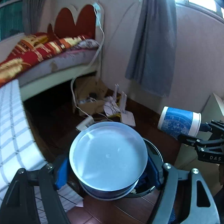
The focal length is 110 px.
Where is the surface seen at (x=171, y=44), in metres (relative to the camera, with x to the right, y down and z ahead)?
(0.288, -0.328, 0.374)

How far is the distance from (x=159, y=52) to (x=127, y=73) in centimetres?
24.3

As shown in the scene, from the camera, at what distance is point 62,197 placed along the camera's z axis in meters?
0.19

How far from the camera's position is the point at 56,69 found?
0.60 metres

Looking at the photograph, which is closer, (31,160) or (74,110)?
(31,160)

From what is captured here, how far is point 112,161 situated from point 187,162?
51.3 centimetres

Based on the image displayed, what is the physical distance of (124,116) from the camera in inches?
30.74

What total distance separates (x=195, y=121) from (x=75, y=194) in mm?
357

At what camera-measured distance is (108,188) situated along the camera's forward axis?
0.07m

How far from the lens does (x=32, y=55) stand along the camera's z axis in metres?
0.43

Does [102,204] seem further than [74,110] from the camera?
No

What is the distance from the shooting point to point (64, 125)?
72.5 centimetres

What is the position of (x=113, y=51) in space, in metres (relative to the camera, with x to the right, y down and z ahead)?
(0.014, -0.519, 0.799)

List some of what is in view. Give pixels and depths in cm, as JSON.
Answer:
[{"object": "bed", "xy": [57, 58], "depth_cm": 56.1}, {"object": "blue paper cup", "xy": [109, 155], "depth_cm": 9.1}]

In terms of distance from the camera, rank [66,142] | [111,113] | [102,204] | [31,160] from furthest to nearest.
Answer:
[111,113], [66,142], [102,204], [31,160]

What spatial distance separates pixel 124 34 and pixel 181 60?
45.4 cm

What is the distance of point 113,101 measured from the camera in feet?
3.13

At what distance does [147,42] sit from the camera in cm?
45.1
